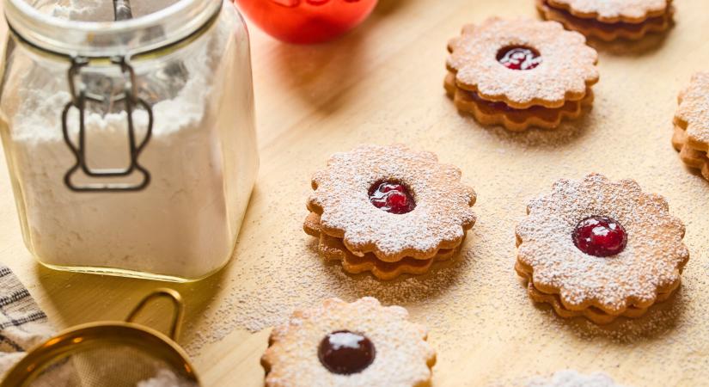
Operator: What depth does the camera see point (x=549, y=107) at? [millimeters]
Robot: 576 mm
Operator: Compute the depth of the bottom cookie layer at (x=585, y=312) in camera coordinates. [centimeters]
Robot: 50.9 cm
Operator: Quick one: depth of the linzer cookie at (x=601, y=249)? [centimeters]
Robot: 51.4 cm
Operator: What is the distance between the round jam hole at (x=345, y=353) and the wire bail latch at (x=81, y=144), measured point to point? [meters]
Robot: 0.114 m
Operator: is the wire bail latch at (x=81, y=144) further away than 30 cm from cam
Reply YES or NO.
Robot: YES
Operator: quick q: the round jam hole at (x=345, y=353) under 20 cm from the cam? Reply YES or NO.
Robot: NO
